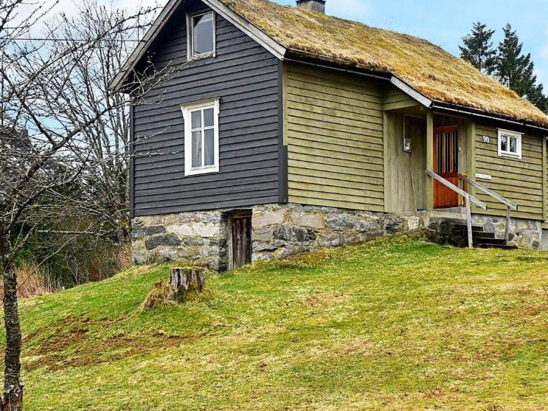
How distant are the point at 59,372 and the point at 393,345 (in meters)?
5.50

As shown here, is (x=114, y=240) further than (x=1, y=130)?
Yes

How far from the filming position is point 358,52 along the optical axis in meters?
24.3

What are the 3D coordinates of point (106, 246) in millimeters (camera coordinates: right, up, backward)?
(-5919, -1459, -35077)

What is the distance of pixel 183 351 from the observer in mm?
16097

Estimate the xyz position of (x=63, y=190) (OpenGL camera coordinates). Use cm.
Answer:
(-541, 40, -2541)

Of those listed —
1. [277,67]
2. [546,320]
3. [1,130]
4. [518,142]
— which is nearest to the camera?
[1,130]

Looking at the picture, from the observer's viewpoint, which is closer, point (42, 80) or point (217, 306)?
point (42, 80)

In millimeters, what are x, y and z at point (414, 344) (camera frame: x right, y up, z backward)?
(2034, -2022, -14495)

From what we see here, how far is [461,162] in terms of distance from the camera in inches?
1011

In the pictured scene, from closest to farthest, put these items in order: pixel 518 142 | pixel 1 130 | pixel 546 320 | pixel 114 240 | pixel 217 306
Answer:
pixel 1 130 → pixel 546 320 → pixel 217 306 → pixel 518 142 → pixel 114 240

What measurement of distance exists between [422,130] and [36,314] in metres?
11.0

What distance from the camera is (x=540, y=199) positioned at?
90.8 feet

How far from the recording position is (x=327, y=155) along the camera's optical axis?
75.4 feet

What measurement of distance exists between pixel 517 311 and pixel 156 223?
38.1 ft

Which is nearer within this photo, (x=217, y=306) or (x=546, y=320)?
(x=546, y=320)

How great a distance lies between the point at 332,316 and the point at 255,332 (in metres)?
1.39

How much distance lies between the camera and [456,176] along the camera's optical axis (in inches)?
1001

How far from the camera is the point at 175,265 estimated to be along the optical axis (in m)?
23.9

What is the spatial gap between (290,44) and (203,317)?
23.1 ft

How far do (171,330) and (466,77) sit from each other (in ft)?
47.9

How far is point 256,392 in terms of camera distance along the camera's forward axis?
13152 millimetres

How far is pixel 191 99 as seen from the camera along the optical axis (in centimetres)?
2400
